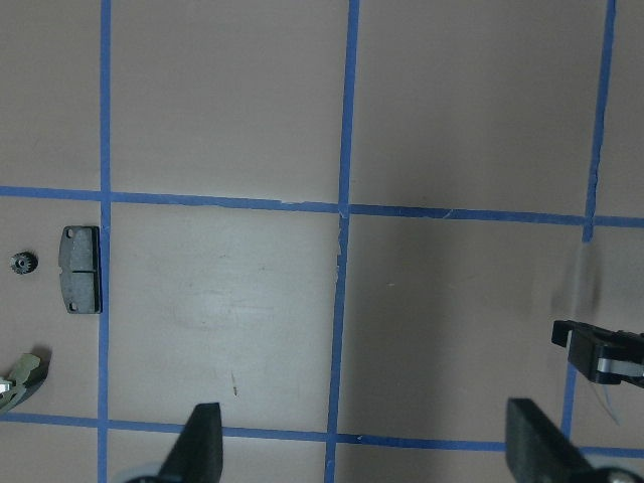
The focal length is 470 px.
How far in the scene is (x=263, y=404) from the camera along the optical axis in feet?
1.59

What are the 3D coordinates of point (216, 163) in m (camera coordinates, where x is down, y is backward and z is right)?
(-0.079, -0.462, -0.107)

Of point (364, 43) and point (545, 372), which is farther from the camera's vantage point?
point (545, 372)

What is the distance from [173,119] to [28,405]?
1.104 ft

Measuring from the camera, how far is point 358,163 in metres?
0.46

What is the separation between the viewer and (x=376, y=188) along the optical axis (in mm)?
462

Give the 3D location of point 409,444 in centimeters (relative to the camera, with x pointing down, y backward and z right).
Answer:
(21.0, -48.8, 8.8)

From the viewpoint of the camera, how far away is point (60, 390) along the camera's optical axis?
0.49 m

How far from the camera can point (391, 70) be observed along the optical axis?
451mm

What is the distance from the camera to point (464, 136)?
17.94 inches

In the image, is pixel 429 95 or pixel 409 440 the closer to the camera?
pixel 429 95

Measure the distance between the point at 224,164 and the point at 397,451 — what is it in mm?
345

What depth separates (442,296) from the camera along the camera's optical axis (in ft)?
1.55

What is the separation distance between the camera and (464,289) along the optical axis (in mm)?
471

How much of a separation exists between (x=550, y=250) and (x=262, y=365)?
1.031 ft

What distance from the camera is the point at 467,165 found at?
0.46 m

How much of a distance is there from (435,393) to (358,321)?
0.11 metres

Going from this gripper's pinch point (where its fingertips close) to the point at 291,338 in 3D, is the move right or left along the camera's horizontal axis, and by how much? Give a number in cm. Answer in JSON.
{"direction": "left", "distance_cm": 4.7}

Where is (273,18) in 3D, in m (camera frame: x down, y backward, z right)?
(-0.216, -0.448, -0.049)

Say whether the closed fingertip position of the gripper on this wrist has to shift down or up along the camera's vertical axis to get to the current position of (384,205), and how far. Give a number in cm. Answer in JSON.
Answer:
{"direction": "up", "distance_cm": 9.5}

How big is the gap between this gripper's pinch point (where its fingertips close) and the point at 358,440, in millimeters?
361

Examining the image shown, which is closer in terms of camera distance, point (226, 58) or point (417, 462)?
point (226, 58)

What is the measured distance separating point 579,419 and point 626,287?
0.473ft

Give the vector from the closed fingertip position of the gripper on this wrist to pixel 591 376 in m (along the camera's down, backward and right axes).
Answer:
(0.037, -0.171, 0.177)

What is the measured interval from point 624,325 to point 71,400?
1.887 feet
